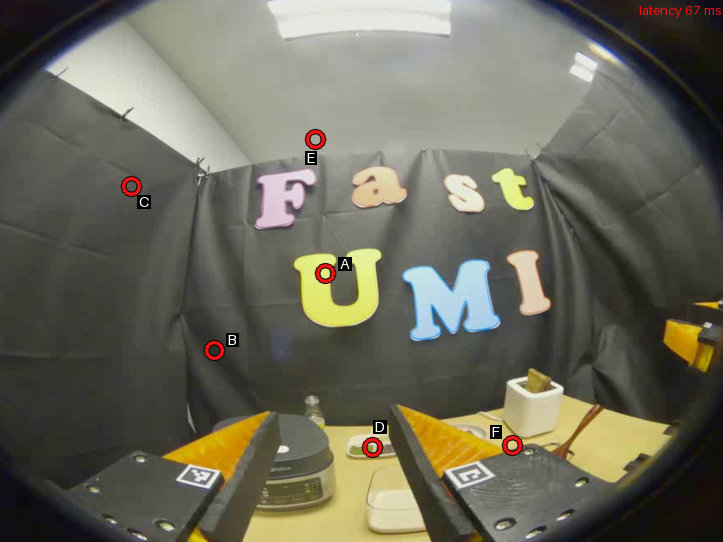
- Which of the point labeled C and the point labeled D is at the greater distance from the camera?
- That would be the point labeled C.
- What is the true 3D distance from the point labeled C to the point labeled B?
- 0.938 meters or so.
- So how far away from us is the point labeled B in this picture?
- I'd say 0.961 meters.
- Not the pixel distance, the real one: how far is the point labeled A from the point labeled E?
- About 2.648 meters apart.
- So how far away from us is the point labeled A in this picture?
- 1.082 meters, roughly.
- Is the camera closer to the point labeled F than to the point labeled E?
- yes
